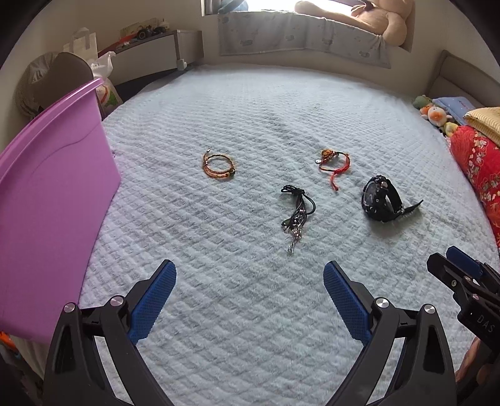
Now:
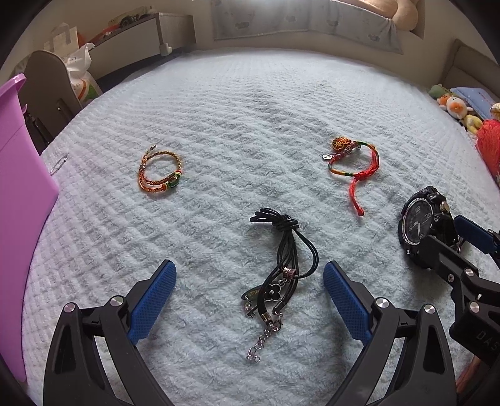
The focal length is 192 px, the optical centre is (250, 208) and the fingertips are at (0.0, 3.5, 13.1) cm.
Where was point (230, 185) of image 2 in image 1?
[266, 175]
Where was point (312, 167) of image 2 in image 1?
[309, 167]
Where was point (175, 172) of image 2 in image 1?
[232, 168]
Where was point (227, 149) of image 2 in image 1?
[260, 155]
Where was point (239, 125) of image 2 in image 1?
[264, 140]
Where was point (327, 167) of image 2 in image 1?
[318, 167]
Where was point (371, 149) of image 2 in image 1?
[345, 156]
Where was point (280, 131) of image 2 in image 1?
[290, 145]
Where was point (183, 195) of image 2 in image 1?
[239, 180]
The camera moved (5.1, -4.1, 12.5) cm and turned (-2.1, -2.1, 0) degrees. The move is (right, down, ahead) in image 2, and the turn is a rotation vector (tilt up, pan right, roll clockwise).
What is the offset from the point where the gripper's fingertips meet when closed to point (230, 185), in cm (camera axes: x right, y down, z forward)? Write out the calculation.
Match in image 1: (266, 175)
Lens distortion: small
Without the rotation = (266, 175) rotated by (2.1, 2.1, 0) degrees = (273, 168)
Shift in x = 273 - 230 = 43 px
Pixels from centre = 273 - 250 = 23 px
Depth = (focal length * move right - pixels from centre * move ahead) / shift = (192 * 5.1 - 23 * 12.5) / 43 = (979.2 - 287.5) / 43 = 691.7 / 43 = 16.1 cm
Right of the camera = (x - centre x) * depth / focal length = (230 - 250) * 16.1 / 192 = -1.7 cm
Down from the camera = (y - centre y) * depth / focal length = (185 - 208) * 16.1 / 192 = -1.9 cm
From the fingertips = (right, down, depth) - fingertips = (-1.7, -1.9, 16.1) - (0.0, 3.5, 13.1) = (-1.7, -5.4, 3.0) cm
Would closing now pinch that exact spot? no
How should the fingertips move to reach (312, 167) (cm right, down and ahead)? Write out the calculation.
Match in image 1: (309, 167)
Lens distortion: small
Without the rotation = (309, 167) rotated by (2.1, 2.1, 0) degrees = (317, 159)
Shift in y = 159 - 167 = -8 px, too small to triangulate
Depth ~ 16.7 cm
Right of the camera ~ 5.7 cm
Down from the camera ~ -3.8 cm
From the fingertips = (right, down, depth) - fingertips = (5.7, -3.8, 16.7) - (0.0, 3.5, 13.1) = (5.7, -7.3, 3.6) cm
Would closing now pinch that exact spot? no
